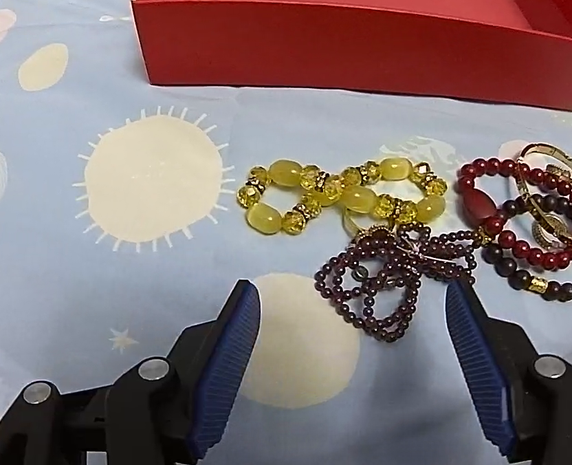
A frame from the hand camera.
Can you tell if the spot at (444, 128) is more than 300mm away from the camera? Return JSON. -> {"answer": false}
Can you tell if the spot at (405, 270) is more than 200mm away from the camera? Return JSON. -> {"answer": false}
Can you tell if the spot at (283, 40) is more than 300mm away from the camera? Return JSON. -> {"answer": false}
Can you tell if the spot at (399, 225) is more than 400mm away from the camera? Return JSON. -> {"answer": false}
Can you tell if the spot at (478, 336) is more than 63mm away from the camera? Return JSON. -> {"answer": true}
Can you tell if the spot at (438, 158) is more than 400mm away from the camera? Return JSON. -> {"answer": false}
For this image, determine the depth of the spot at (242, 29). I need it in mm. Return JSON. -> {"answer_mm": 162}
